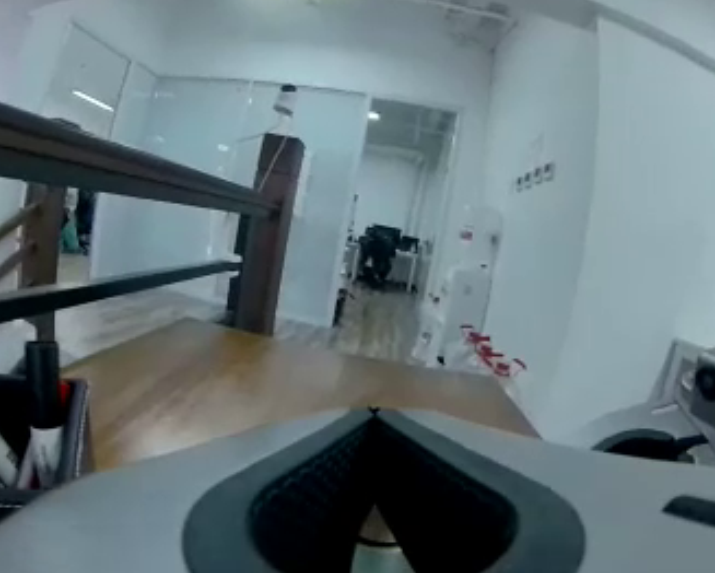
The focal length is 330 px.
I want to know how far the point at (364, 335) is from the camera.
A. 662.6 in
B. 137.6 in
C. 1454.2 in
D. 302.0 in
B
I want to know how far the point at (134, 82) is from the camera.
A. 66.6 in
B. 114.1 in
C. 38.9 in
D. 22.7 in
B
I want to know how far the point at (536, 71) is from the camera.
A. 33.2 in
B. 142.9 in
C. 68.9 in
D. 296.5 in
C
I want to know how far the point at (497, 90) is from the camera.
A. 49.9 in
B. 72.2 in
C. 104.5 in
C
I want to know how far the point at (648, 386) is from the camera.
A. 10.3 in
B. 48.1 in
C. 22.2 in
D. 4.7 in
B
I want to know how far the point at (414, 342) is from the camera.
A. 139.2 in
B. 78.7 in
A
